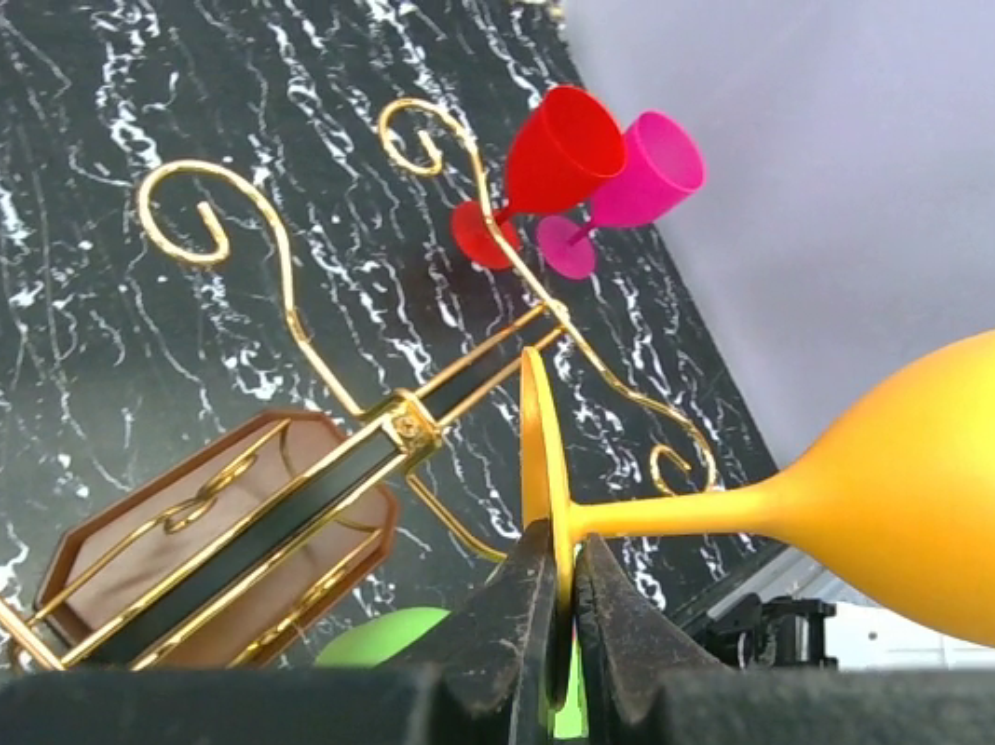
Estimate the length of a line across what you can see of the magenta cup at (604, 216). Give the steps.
Actual span ≈ 18.3 cm
Opposite edges: (553, 268), (686, 135)
Span in the image = √((686 - 553)² + (268 - 135)²) = 188 px
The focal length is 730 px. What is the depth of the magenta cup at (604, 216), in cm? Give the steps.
Distance = focal length × actual span / span in the image = 730 × 18.3 / 188 = 71.1 cm
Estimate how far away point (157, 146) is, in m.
0.54
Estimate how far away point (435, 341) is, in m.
0.64
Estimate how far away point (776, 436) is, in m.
0.89
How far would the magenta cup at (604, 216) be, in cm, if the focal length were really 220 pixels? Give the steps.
Distance = focal length × actual span / span in the image = 220 × 18.3 / 188 = 21.4 cm
